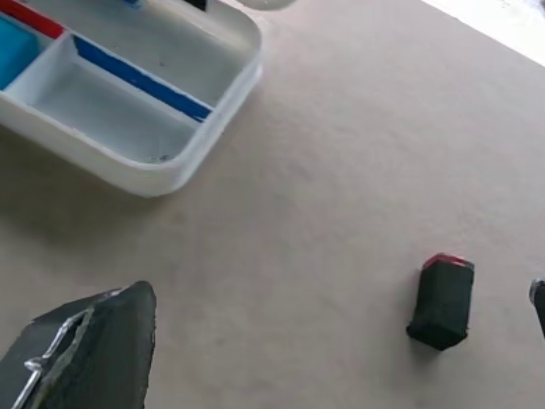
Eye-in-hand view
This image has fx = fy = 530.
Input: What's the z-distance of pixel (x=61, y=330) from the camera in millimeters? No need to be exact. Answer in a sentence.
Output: In this image, the depth of pixel (x=61, y=330) is roughly 71 millimetres.
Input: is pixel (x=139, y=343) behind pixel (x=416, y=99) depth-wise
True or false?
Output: false
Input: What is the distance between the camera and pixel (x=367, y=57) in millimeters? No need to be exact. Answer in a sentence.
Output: From the viewpoint of this photo, pixel (x=367, y=57) is 249 millimetres away.
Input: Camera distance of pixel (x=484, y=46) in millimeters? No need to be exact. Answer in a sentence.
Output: The estimated depth of pixel (x=484, y=46) from the camera is 275 millimetres.
